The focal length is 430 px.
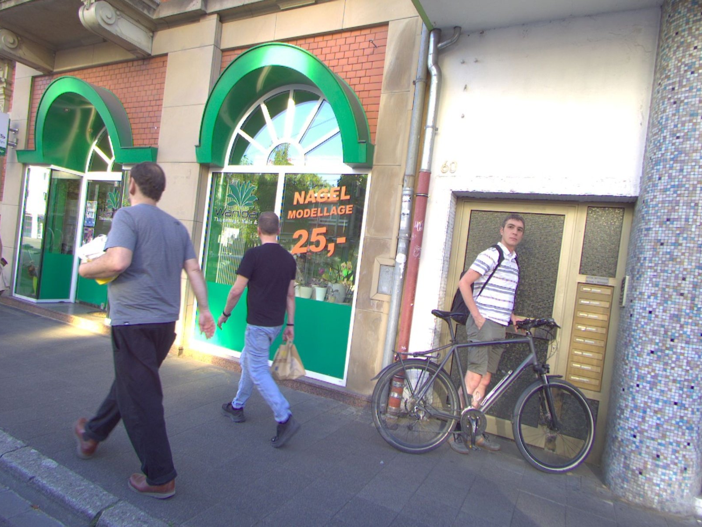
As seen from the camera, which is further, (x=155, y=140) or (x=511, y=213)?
(x=155, y=140)

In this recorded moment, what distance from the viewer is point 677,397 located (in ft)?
10.0

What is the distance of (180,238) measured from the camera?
2.60 m

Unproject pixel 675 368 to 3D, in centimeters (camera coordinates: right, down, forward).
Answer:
(226, 71, 309)

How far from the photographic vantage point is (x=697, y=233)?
3.08 meters

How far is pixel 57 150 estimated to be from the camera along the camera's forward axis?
280 inches

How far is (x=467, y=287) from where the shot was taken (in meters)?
3.71

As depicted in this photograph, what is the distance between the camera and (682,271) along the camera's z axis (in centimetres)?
309

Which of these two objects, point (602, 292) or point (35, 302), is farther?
point (35, 302)

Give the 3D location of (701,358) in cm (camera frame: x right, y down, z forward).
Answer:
(240, 63, 305)

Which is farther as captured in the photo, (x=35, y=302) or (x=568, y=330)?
(x=35, y=302)

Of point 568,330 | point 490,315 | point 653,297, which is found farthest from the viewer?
point 568,330

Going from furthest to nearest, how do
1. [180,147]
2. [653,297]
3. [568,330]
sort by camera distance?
[180,147], [568,330], [653,297]

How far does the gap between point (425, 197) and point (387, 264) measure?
2.40 ft

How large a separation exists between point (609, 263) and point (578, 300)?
39 cm

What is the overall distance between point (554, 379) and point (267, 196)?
934 centimetres

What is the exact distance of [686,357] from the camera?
3.04m

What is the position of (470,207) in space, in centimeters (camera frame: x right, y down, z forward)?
(119, -54, 442)

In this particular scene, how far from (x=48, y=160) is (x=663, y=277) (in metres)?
8.37

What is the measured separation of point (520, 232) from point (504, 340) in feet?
2.92

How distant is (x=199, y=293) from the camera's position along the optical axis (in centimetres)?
276

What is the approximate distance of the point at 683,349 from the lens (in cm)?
308

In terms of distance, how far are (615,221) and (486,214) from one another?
107 centimetres
